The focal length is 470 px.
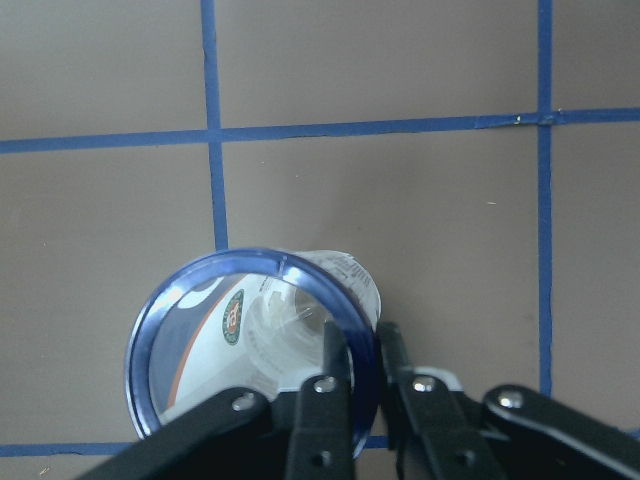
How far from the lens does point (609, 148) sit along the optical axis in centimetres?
33.7

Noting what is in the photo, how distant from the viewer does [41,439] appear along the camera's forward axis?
364 millimetres

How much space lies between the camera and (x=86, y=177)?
0.349 metres

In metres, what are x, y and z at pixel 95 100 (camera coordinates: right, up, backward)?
(-0.172, 0.102, -0.345)

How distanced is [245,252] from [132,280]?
23.5 cm

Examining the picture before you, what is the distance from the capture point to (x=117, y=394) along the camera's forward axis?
1.180 ft

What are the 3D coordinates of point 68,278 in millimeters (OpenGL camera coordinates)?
(-197, -30, -355)

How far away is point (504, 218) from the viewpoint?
0.342 metres

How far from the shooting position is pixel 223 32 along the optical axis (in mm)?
339

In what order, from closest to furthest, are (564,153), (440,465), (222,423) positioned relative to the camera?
1. (440,465)
2. (222,423)
3. (564,153)

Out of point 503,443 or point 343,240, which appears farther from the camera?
point 343,240

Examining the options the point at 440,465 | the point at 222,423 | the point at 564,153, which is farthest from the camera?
the point at 564,153

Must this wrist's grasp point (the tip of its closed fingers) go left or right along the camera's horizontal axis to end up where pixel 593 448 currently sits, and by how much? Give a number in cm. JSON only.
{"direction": "right", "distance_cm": 3.9}

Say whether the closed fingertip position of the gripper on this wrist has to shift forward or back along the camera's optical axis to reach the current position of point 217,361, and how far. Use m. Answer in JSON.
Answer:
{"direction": "forward", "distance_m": 0.023}

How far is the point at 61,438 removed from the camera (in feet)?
1.192

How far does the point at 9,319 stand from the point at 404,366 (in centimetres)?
35.5

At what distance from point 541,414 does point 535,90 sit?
29.5cm

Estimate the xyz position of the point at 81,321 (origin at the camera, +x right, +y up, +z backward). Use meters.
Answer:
(-0.188, -0.064, -0.357)

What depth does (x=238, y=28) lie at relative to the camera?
339mm

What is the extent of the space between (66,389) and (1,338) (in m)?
0.064

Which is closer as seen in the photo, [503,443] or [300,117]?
[503,443]

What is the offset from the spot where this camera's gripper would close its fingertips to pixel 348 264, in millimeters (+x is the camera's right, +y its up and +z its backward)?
(3, 21, -162)

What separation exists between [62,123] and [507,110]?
327 mm

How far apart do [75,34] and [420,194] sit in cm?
27.9

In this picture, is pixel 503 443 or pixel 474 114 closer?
pixel 503 443

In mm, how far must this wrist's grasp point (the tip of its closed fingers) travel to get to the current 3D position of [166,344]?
70

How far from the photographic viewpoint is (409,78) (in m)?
0.337
